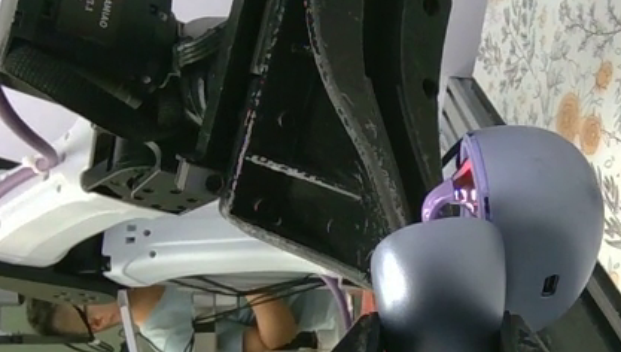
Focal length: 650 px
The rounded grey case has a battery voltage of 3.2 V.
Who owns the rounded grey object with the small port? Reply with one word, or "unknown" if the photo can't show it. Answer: Unknown
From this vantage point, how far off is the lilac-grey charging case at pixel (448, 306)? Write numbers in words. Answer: Four inches
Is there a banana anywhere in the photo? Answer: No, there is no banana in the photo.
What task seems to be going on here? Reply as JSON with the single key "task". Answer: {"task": "handling a rounded grey case with a robot gripper"}
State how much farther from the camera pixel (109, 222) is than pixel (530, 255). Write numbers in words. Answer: Thirteen inches
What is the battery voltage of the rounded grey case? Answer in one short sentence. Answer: The case's battery voltage is 3.2 V.
